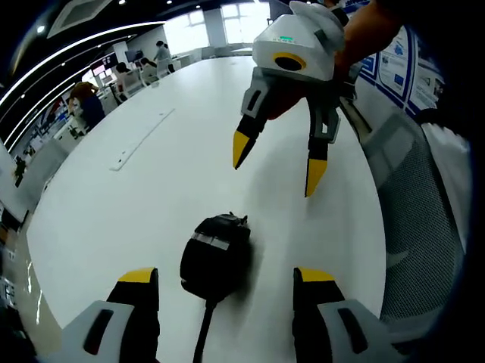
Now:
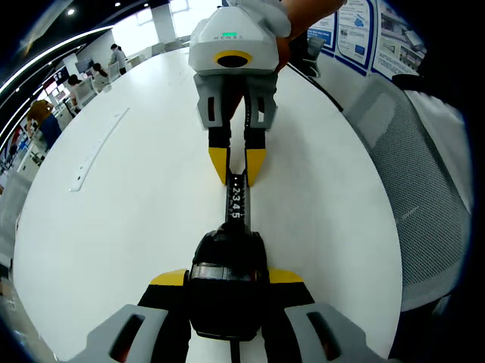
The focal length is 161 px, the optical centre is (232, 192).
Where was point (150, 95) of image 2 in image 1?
[196, 99]
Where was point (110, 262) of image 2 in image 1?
[135, 229]
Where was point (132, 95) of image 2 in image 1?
[180, 95]
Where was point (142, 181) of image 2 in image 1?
[178, 172]
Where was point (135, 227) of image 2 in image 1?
[164, 206]
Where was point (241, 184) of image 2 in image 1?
moved
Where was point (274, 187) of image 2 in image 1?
[281, 199]
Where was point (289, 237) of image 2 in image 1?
[281, 241]
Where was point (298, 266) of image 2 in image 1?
[283, 266]
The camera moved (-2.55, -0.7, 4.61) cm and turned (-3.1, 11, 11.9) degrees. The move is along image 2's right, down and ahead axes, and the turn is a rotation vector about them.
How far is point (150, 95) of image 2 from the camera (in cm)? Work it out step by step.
In image 1: (196, 99)
Lens distortion: too large to triangulate
Estimated depth ≈ 39.3 cm
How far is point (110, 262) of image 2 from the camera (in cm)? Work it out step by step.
In image 1: (135, 229)
Lens distortion: too large to triangulate
Estimated depth ≈ 15.2 cm
